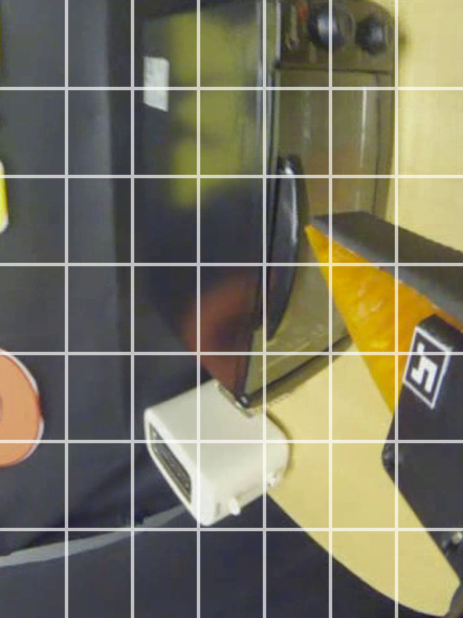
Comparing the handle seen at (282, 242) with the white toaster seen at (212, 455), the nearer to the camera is the handle.
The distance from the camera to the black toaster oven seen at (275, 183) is 0.290m.
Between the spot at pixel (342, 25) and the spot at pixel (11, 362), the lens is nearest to the spot at pixel (342, 25).
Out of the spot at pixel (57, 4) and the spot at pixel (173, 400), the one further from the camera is the spot at pixel (173, 400).
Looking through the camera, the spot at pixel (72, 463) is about 0.780m away.
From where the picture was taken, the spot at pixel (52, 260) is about 0.614m away.
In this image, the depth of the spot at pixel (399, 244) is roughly 0.126m.
